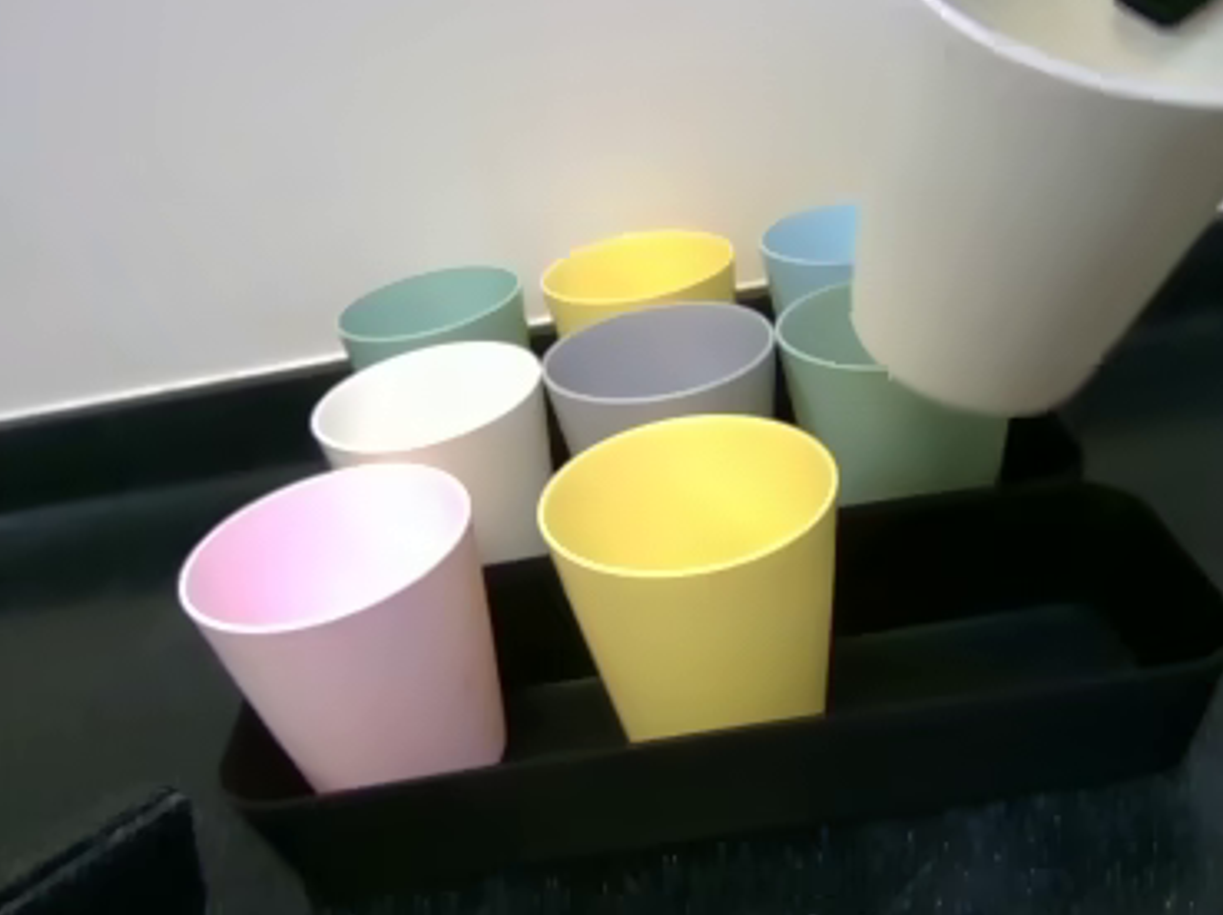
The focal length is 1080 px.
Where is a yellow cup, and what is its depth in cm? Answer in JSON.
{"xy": [687, 515], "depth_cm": 31.7}
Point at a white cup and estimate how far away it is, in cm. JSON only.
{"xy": [1078, 124], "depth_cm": 18.7}
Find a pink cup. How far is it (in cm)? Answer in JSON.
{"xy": [333, 581], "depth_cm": 31.8}
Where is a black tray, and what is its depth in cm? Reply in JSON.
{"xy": [1032, 624], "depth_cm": 34.4}
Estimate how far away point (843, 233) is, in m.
0.441
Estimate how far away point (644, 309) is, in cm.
39.0
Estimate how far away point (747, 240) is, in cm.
50.9
